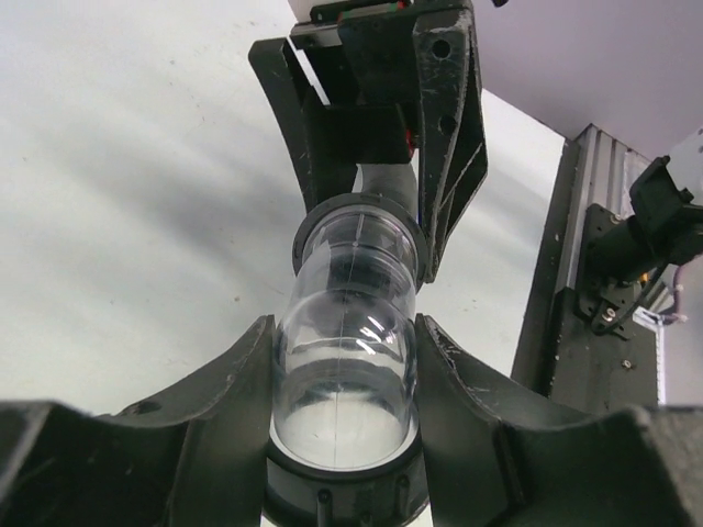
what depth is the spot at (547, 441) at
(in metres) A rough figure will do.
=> 0.05 metres.
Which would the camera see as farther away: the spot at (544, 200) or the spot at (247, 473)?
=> The spot at (544, 200).
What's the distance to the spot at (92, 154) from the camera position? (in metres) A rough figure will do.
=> 0.38 metres.
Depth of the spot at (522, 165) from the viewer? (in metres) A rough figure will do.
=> 0.59 metres.
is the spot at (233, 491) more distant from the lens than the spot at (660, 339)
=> Nope.
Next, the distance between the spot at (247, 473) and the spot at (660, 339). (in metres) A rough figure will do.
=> 0.55 metres.
